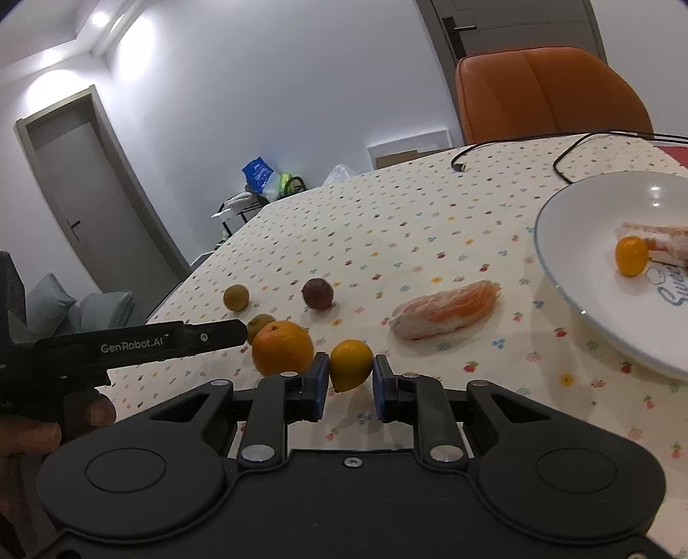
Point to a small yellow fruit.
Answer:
(351,364)

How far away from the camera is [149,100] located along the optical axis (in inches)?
71.08

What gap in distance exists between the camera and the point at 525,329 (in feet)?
0.544

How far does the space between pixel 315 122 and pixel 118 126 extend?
1.854 metres

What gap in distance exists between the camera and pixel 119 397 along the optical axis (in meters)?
0.260

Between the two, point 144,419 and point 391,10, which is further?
point 391,10

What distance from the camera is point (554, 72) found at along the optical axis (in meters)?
0.466

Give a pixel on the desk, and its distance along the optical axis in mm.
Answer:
(387, 224), 338 mm

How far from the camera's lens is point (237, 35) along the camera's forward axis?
139.3cm

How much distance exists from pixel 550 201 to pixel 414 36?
5.105ft

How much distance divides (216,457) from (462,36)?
1721mm

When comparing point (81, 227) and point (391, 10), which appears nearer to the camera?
point (391, 10)

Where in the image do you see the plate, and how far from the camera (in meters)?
(572, 275), 0.153 meters

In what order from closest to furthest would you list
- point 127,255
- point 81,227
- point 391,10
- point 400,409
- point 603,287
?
point 400,409, point 603,287, point 391,10, point 81,227, point 127,255

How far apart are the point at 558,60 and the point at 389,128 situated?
120.8 centimetres

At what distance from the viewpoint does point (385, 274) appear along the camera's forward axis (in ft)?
0.871

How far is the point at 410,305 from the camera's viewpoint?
194 mm

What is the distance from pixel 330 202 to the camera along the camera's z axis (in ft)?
1.550

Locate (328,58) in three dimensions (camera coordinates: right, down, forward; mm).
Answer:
(-135, -1203, 1398)

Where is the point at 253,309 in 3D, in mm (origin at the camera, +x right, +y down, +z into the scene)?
(-97, 24, 300)
